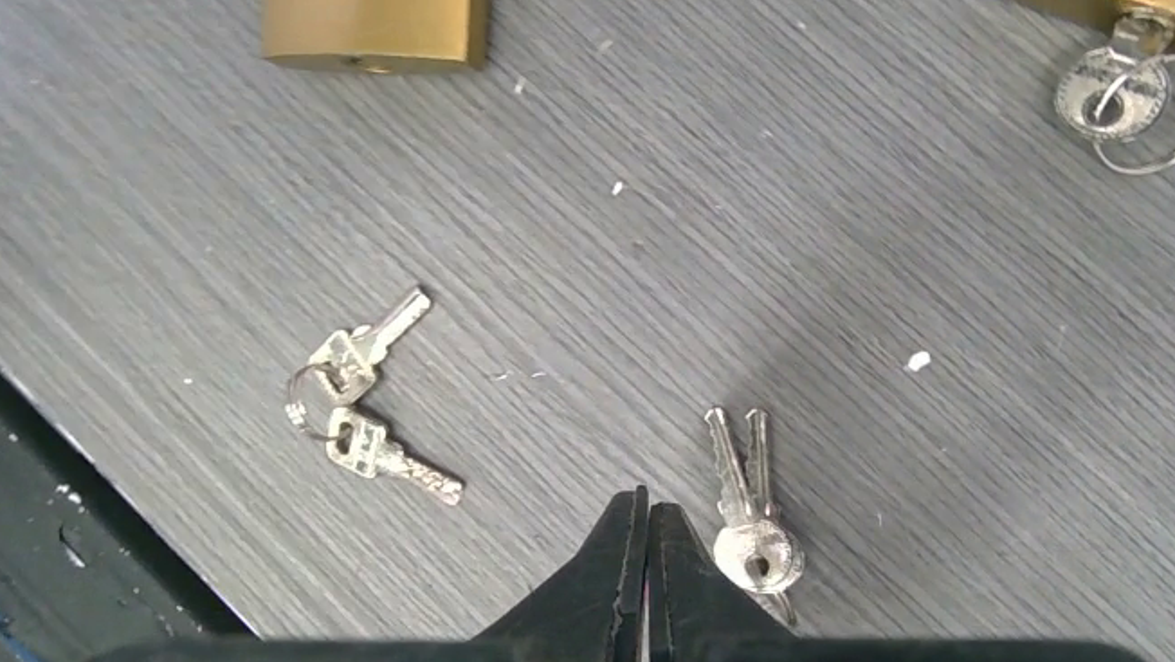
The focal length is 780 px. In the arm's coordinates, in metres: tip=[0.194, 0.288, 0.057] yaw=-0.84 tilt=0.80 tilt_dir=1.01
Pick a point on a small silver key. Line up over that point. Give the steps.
Small silver key: at (363, 451)
Where the gripper would land: (698, 474)
Error right in the picture ≈ -0.091 m
Error up in the picture ≈ 0.001 m
Picture right, in the arm's axes = (cos(yaw), sin(yaw)) = (cos(-0.84), sin(-0.84)) = (0.667, -0.745)
Picture up, in the arm's axes = (-sin(yaw), cos(yaw)) = (0.745, 0.667)
Move = error right × picture right + error up × picture up = -0.091 × (0.667, -0.745) + 0.001 × (0.745, 0.667) = (-0.060, 0.068) m
Target = tip + move = (0.194, 0.288) + (-0.060, 0.068) = (0.134, 0.356) m
Length of the move = √((-0.060)² + 0.068²) = 0.091 m
Lined up before the move (within 0.02 m)? 0.091 ≥ 0.02, so no
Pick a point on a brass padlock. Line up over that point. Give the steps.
Brass padlock: at (341, 31)
Where the gripper would land: (698, 474)
Error right in the picture ≈ -0.079 m
Error up in the picture ≈ 0.102 m
Picture right, in the arm's axes = (cos(yaw), sin(yaw)) = (cos(-0.84), sin(-0.84)) = (0.667, -0.745)
Picture up, in the arm's axes = (-sin(yaw), cos(yaw)) = (0.745, 0.667)
Move = error right × picture right + error up × picture up = -0.079 × (0.667, -0.745) + 0.102 × (0.745, 0.667) = (0.023, 0.127) m
Target = tip + move = (0.194, 0.288) + (0.023, 0.127) = (0.217, 0.415) m
Length of the move = √(0.023² + 0.127²) = 0.129 m
Lined up before the move (within 0.02 m)? 0.129 ≥ 0.02, so no
